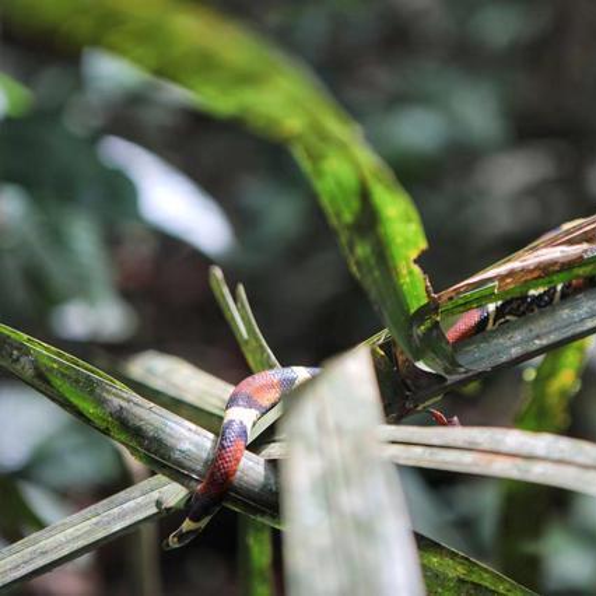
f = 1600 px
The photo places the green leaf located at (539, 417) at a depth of 0.583 m.
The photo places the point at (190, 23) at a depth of 0.391 m.
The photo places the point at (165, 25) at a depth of 0.390 m.
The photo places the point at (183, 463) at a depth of 0.467 m.
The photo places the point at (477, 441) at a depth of 0.438 m.
